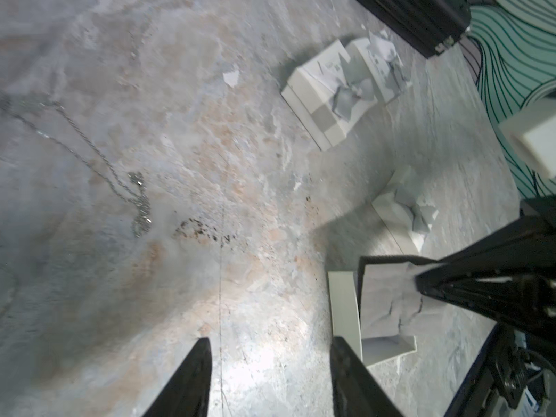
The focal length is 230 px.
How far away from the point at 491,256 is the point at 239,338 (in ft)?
0.602

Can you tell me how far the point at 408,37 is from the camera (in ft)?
1.271

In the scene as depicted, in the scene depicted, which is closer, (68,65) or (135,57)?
(68,65)

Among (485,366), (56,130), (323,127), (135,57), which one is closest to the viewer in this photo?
(56,130)

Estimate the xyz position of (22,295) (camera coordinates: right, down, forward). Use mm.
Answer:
(-142, 45, 124)

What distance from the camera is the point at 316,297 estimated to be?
21.5 cm

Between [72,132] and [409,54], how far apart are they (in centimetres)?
46.7

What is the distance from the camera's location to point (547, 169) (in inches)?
4.92

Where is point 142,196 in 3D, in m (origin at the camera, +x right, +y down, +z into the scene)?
(-0.096, -0.008, 0.163)

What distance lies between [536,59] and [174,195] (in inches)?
27.96

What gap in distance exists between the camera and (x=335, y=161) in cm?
26.3

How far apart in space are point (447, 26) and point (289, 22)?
26.7 centimetres

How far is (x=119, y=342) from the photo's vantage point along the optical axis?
0.140 m

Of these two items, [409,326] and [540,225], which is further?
[409,326]

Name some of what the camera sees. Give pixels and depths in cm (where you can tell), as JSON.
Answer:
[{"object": "necklace", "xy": [137, 202]}, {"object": "box", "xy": [343, 310], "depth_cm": 20.8}]

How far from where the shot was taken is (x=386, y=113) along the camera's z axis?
1.081ft

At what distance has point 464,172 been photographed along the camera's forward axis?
0.405 meters

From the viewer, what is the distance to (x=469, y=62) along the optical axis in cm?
55.4
